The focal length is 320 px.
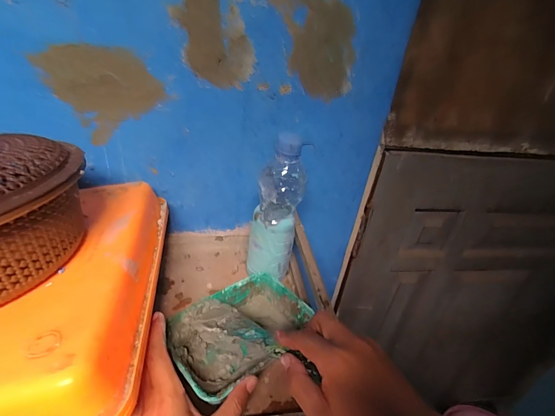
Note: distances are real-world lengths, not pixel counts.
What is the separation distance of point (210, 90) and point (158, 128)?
0.305 feet

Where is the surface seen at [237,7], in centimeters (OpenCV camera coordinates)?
(-4.9, -24.5, 39.0)

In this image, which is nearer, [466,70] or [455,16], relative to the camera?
[455,16]

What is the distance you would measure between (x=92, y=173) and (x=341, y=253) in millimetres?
463

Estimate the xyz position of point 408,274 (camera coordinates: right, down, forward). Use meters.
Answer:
(0.313, 0.158, 0.761)

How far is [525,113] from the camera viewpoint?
1.835 ft

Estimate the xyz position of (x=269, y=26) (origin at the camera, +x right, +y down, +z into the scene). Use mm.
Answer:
(-10, -232, 408)

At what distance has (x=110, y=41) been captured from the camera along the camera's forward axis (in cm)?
38.8

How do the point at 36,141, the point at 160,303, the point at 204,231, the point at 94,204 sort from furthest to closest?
the point at 204,231 → the point at 160,303 → the point at 94,204 → the point at 36,141

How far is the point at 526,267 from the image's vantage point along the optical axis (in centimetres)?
82.0

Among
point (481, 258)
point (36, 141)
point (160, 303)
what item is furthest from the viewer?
point (481, 258)

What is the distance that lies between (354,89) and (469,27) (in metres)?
0.190

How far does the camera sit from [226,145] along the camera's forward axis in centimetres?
48.7

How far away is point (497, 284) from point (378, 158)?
0.585 meters

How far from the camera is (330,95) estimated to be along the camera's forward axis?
469 millimetres

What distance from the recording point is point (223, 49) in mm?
414

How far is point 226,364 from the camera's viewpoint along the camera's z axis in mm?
378

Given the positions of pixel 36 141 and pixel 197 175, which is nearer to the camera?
pixel 36 141

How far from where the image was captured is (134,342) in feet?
0.921

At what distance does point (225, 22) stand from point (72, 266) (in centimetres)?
32.9

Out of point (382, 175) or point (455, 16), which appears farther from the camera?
point (382, 175)

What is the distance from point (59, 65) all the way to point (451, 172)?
0.638m

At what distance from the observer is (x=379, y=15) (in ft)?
1.379
